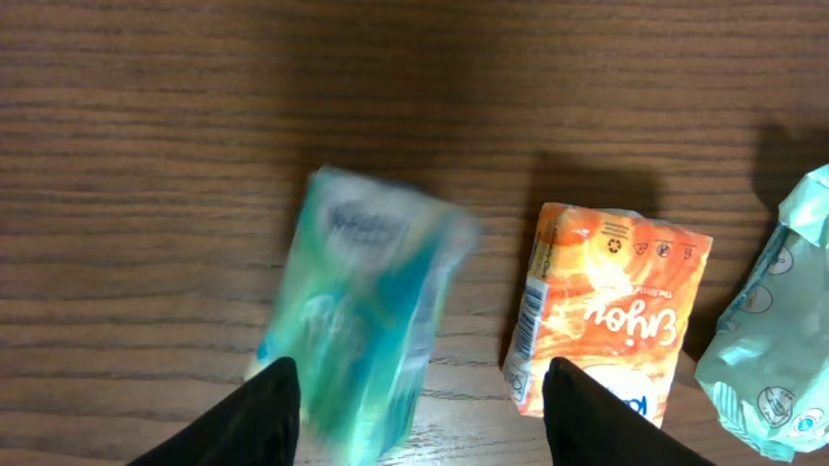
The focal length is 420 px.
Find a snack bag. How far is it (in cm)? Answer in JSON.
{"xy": [617, 264], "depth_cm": 13.4}
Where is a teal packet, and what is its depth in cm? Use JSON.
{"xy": [764, 363], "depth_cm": 15.0}
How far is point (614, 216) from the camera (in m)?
0.14
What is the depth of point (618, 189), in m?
0.16
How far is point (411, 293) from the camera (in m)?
0.12
